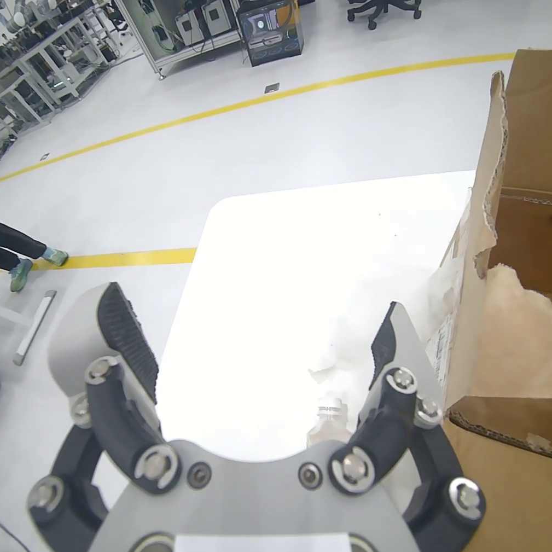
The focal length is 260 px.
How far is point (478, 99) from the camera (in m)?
1.372
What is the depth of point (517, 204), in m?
0.219
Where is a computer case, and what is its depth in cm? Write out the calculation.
Pixel: (267, 24)
Edges: (242, 38), (300, 23)
Size in pixels = sqrt((300 - 242)^2 + (38 - 23)^2) = 60 px
Actual size: about 50.0 cm
Distance from the camera = focal length * actual size / size in pixels = 260 * 50.0 / 60 = 216.7 cm
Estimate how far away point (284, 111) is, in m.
1.816
